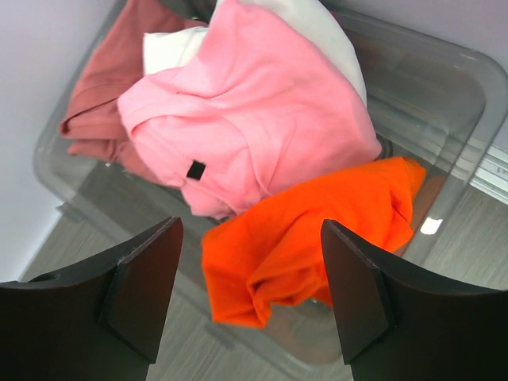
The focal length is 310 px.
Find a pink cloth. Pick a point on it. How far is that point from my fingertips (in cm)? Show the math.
Where the fingertips would meet: at (249, 227), depth ≈ 14.9 cm
Pink cloth: at (259, 110), depth ≈ 28.8 cm
Ahead = object depth - fingertip depth = 28.8 - 14.9 = 13.9 cm
Right of the fingertips ≈ 0.7 cm
Down from the fingertips ≈ -9.2 cm
Straight-line distance = √(ahead² + right² + down²) = √(13.9² + 0.7² + (-9.2)²) = 16.7 cm
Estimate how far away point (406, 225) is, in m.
0.234
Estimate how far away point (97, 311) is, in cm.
7.2
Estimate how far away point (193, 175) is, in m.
0.318
